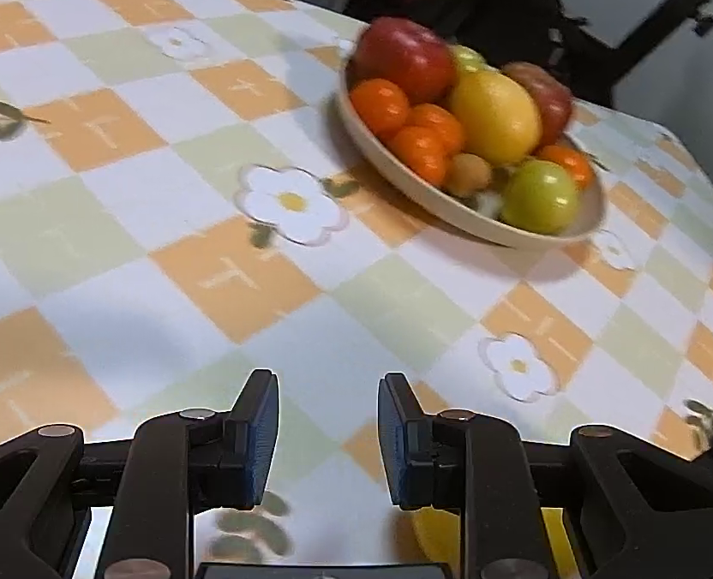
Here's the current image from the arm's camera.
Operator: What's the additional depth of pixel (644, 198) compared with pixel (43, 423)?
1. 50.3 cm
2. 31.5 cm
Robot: 2
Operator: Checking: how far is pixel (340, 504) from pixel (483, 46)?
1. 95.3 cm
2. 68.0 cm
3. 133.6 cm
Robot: 3
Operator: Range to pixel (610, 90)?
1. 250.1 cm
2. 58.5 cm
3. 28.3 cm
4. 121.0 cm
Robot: 4
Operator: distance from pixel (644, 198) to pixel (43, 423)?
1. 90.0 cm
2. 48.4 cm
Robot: 2
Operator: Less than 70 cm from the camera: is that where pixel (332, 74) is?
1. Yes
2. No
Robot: 1
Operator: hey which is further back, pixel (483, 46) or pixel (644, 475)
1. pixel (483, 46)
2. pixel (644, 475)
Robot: 1
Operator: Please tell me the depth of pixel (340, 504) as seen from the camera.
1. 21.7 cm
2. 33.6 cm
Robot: 1
